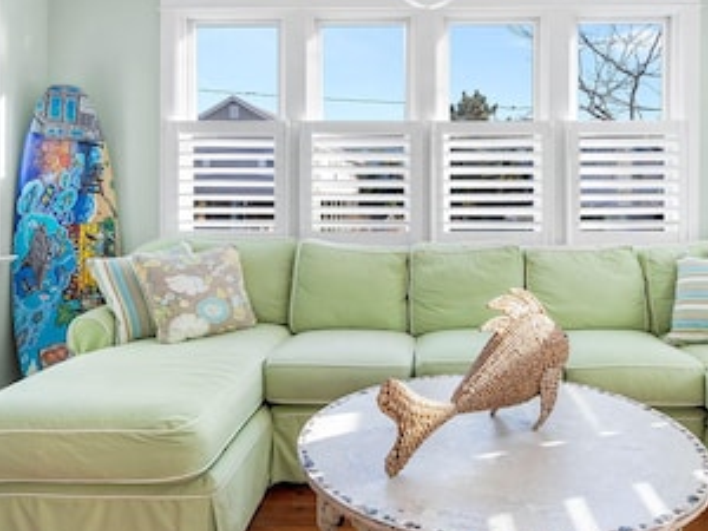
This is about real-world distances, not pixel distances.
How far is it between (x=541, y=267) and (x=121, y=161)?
233 cm

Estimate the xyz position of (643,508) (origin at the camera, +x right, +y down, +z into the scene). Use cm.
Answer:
(62, 52, 154)

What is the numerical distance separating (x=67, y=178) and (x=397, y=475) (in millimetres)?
2786

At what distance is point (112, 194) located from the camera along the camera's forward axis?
399 centimetres

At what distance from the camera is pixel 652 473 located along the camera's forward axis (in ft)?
5.58

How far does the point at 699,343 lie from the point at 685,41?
166 centimetres

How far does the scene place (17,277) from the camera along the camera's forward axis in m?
3.82

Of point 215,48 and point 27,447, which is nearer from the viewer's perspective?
point 27,447

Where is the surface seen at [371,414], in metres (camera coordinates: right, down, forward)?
(0.06, 0.42, 2.15)

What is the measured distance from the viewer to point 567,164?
3.74m

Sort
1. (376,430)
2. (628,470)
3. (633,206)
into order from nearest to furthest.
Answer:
1. (628,470)
2. (376,430)
3. (633,206)

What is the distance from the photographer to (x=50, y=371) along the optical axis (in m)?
2.68

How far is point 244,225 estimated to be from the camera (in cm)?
400

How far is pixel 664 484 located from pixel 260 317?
2.24 metres

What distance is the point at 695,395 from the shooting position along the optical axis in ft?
9.07

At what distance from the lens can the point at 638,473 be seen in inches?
67.1

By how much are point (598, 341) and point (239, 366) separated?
1.51 meters

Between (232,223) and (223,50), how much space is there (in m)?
0.98

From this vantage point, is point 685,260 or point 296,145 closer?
point 685,260

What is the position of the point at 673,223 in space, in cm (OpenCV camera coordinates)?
(174, -23, 375)

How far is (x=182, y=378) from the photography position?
8.43ft

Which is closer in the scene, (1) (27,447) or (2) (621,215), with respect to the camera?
(1) (27,447)

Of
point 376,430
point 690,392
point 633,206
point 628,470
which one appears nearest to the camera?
point 628,470
